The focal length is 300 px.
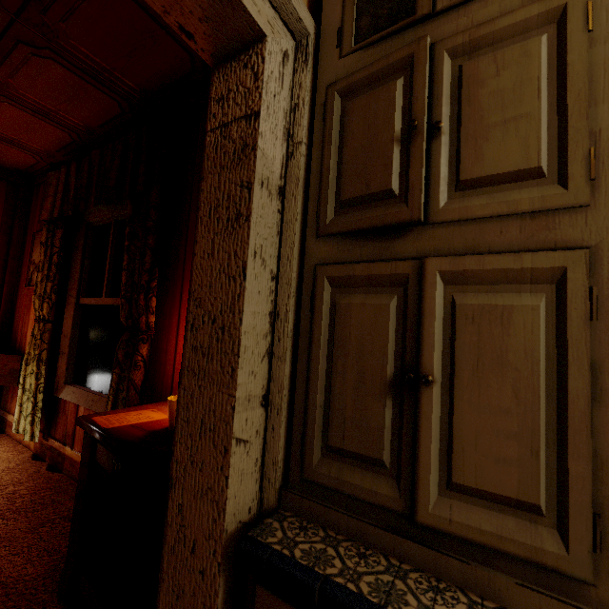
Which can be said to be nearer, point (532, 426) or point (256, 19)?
point (532, 426)

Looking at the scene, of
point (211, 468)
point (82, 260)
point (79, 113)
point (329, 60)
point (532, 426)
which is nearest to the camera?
point (532, 426)

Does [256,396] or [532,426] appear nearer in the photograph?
[532,426]

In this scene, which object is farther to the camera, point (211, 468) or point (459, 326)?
point (211, 468)

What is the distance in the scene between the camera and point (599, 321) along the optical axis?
22.2 inches

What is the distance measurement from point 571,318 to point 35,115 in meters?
3.71

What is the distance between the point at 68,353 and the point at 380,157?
3.07 metres

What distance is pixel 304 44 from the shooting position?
3.19ft

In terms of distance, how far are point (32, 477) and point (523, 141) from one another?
11.9 ft

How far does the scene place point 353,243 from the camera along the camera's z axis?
84 cm

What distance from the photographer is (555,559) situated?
1.80 ft

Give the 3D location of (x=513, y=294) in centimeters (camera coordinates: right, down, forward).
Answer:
(43, -2, 63)

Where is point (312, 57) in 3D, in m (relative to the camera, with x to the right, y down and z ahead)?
(0.03, -0.80, 0.99)

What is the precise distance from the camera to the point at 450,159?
2.42 ft

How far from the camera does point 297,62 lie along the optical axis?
0.97 metres

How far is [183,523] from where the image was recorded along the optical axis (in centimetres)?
81

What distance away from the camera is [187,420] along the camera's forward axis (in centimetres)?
85

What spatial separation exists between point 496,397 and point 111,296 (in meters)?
2.76

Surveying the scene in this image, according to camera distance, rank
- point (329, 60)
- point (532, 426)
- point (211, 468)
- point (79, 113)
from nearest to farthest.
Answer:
point (532, 426), point (211, 468), point (329, 60), point (79, 113)

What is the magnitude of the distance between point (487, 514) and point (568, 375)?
0.32m

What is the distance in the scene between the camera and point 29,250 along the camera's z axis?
11.4 ft

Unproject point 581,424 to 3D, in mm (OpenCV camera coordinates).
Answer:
(504, 219, 553)

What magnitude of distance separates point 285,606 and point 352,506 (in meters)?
0.24
